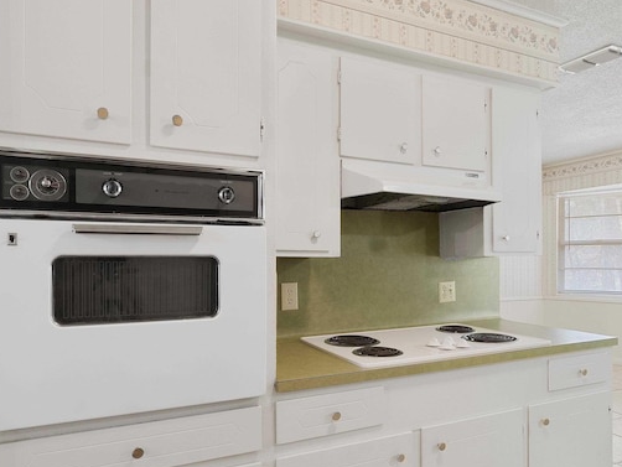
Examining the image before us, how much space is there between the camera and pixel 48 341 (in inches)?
43.9

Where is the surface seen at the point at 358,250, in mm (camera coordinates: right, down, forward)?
(244, 91, 2381)

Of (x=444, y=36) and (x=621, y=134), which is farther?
(x=621, y=134)

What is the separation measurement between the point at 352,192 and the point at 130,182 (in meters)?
0.97

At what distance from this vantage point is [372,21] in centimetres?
211

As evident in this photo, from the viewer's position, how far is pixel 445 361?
1.71m

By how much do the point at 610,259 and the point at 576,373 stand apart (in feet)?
15.5

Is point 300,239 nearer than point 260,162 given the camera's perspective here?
No

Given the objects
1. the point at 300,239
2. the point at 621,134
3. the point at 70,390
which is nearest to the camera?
the point at 70,390

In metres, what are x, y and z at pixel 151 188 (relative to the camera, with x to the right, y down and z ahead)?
(-0.43, -0.12, 1.27)

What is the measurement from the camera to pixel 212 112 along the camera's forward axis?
1370 mm

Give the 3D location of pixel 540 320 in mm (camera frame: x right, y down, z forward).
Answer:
(3258, 1236, 6564)

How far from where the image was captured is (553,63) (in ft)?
8.55

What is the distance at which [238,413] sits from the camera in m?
1.36

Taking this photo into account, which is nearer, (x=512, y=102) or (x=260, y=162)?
(x=260, y=162)

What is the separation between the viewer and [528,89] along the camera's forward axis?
8.50 feet

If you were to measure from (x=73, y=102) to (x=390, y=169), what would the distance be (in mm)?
1349

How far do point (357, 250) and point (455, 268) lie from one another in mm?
665

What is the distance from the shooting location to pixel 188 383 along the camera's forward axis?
1269mm

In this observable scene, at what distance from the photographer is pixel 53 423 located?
1.12 m

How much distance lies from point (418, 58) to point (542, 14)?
81 cm

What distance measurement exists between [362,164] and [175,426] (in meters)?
1.31

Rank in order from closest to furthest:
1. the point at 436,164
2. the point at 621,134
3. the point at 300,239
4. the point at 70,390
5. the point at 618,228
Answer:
the point at 70,390
the point at 300,239
the point at 436,164
the point at 621,134
the point at 618,228
